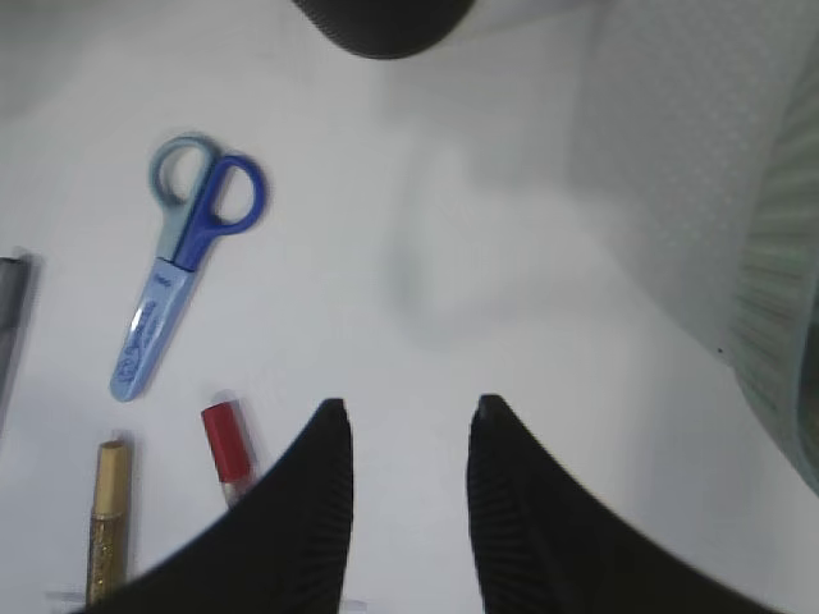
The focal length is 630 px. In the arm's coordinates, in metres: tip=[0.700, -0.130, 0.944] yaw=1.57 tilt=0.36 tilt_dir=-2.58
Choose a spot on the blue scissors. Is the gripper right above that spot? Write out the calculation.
Blue scissors: at (192, 256)
Where the gripper would land: (467, 301)
Gap right in the picture ≈ -0.123 m
Gap up in the picture ≈ 0.017 m
Picture right, in the arm's axes = (cos(yaw), sin(yaw)) = (cos(1.57), sin(1.57)) = (0.001, 1.000)
Picture up, in the arm's axes = (-sin(yaw), cos(yaw)) = (-1.000, 0.001)
Move = gap right × picture right + gap up × picture up = -0.123 × (0.001, 1.000) + 0.017 × (-1.000, 0.001) = (-0.017, -0.123) m
Goal = tip + move = (0.700, -0.130) + (-0.017, -0.123) = (0.683, -0.253) m
Distance to move = √((-0.017)² + (-0.123)²) = 0.124 m
Lined up (within 0.02 m)? 0.124 ≥ 0.02, so no
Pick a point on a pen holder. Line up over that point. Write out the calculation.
Pen holder: at (384, 19)
Where the gripper would land: (467, 301)
Gap right in the picture ≈ -0.029 m
Gap up in the picture ≈ 0.106 m
Picture right, in the arm's axes = (cos(yaw), sin(yaw)) = (cos(1.57), sin(1.57)) = (0.001, 1.000)
Picture up, in the arm's axes = (-sin(yaw), cos(yaw)) = (-1.000, 0.001)
Move = gap right × picture right + gap up × picture up = -0.029 × (0.001, 1.000) + 0.106 × (-1.000, 0.001) = (-0.106, -0.029) m
Goal = tip + move = (0.700, -0.130) + (-0.106, -0.029) = (0.594, -0.159) m
Distance to move = √((-0.106)² + (-0.029)²) = 0.110 m
Already lined up (within 0.02 m)? 0.110 ≥ 0.02, so no
